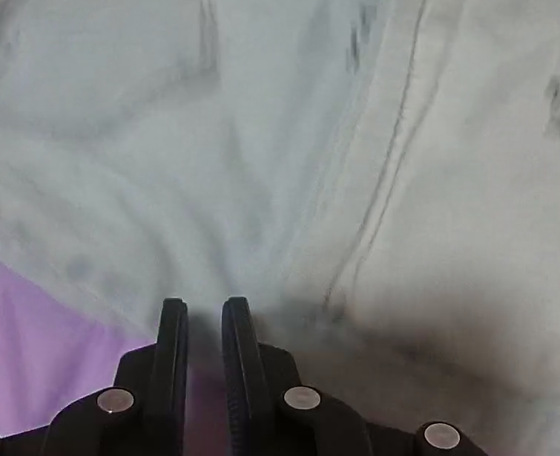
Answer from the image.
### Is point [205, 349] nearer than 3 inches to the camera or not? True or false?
false

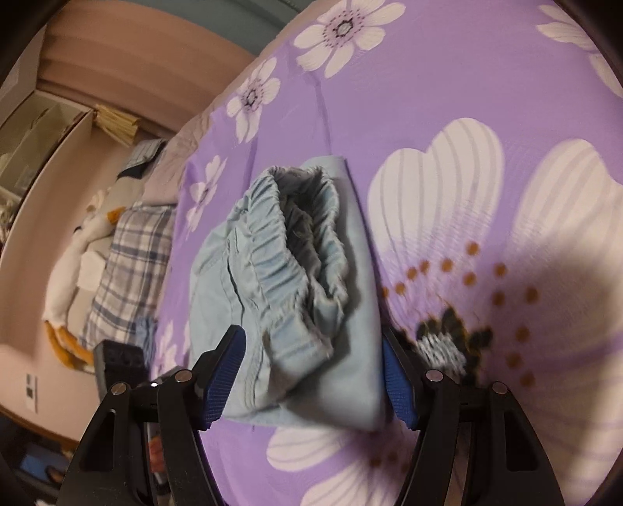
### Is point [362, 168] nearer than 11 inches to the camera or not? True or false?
true

